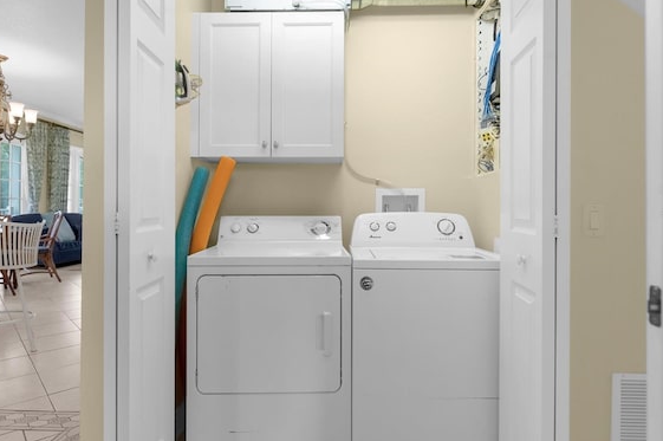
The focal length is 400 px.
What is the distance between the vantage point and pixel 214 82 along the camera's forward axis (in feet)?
6.69

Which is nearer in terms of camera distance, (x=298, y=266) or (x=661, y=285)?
(x=661, y=285)

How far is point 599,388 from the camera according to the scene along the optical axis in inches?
56.2

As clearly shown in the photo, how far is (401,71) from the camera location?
2364 millimetres

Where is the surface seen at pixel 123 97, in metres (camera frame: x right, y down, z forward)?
(-0.60, -0.36, 1.15)

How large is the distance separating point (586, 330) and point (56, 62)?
5195 millimetres

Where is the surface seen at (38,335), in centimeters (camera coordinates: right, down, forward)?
(-236, 92, 324)

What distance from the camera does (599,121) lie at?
1391mm

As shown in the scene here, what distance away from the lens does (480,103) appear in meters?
2.25

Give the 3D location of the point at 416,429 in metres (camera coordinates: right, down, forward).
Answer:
(0.34, 0.84, 1.65)

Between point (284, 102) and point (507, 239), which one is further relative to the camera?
point (284, 102)

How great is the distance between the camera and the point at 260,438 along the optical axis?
1647 mm

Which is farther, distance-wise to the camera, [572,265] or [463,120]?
[463,120]

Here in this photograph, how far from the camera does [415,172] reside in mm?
2380

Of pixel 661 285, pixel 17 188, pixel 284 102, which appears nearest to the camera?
pixel 661 285

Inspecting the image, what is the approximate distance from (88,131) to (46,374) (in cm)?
205

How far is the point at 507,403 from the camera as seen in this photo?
1537 mm

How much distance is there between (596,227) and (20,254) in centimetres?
389

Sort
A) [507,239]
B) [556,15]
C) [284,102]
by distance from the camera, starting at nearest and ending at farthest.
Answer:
[556,15] < [507,239] < [284,102]

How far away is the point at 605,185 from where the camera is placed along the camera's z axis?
1.39 meters

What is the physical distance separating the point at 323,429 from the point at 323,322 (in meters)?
0.44

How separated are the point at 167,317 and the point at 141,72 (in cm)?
88

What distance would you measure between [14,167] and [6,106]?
2.80m
